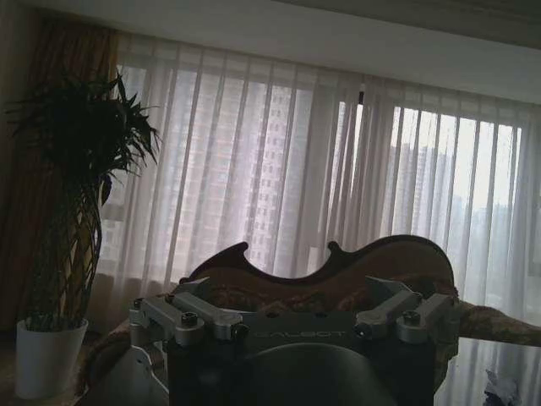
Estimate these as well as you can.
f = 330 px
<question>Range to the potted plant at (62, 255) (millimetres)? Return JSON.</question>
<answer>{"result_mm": 1847}</answer>
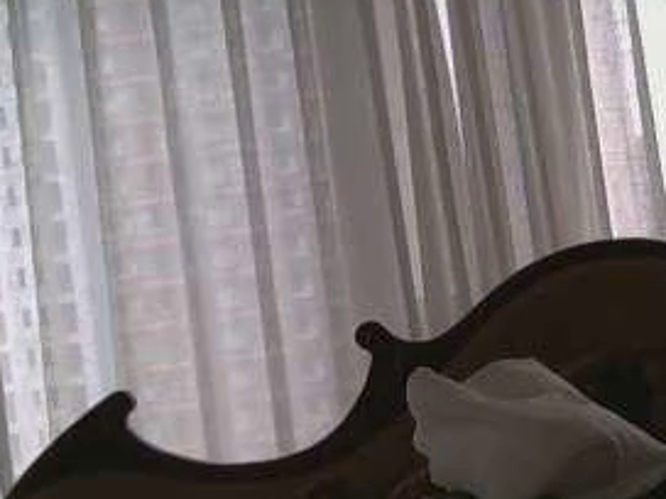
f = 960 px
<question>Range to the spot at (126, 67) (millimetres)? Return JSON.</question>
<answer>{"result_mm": 2725}</answer>
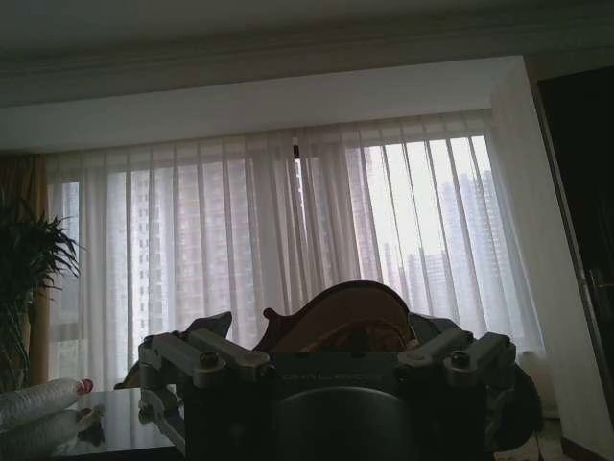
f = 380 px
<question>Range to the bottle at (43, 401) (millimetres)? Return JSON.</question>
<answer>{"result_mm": 685}</answer>
